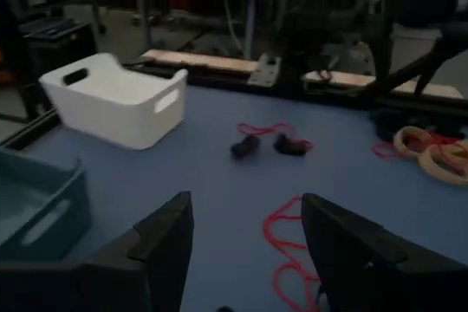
**Question:** would sliding the gripper to the right take it further from the white basket seen at column 121, row 104? True or false?
**Answer:** true

**Question:** Which direction, right or left, gets the white basket seen at column 121, row 104 over to the teal basket seen at column 17, row 206?
**Answer:** left

**Question:** Does forward motion of 53 cm put the gripper's fingertips on the near side of the point level with the white basket seen at column 121, row 104? True or false?
**Answer:** false

**Question:** Can you tell me whether moving the gripper 40 cm forward would leave its fingertips short of the teal basket seen at column 17, row 206? True or false?
**Answer:** false

**Question:** For reaching the white basket seen at column 121, row 104, does the teal basket seen at column 17, row 206 go up or down in the picture?
**Answer:** up

